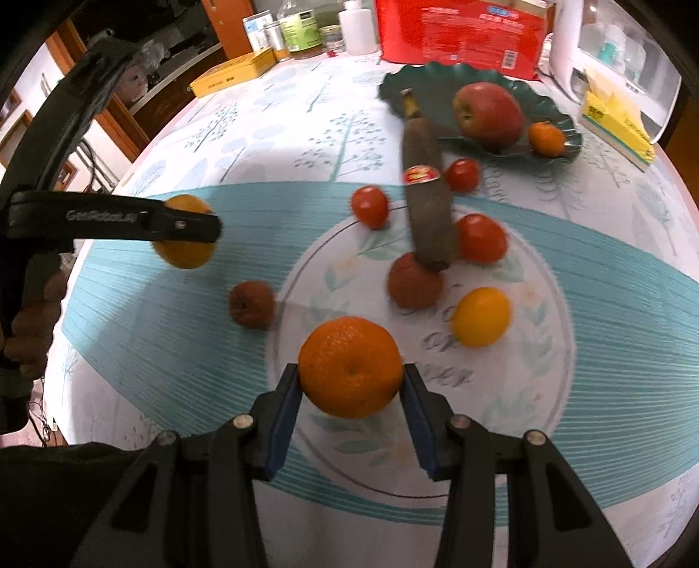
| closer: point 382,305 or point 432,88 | point 382,305 |
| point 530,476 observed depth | 5 cm |
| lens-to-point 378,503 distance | 12 cm |
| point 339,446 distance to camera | 13 cm |
